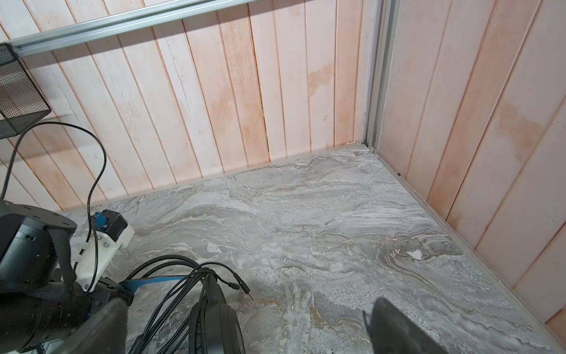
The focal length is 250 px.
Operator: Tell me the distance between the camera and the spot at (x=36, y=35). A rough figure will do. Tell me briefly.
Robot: 39 centimeters.
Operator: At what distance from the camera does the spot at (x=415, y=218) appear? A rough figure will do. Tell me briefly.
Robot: 50 centimeters, roughly.
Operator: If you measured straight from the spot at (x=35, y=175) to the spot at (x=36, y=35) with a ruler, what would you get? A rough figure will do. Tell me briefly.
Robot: I get 36 centimeters.
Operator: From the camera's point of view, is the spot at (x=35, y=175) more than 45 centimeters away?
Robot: yes
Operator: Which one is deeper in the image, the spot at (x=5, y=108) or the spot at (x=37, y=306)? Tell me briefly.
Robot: the spot at (x=5, y=108)
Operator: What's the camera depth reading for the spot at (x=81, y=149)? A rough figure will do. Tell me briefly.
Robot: Its depth is about 57 centimeters.
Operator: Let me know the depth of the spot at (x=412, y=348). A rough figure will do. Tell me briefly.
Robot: The depth is 8 centimeters.
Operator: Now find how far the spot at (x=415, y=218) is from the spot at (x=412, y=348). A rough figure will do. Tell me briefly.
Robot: That's roughly 47 centimeters.
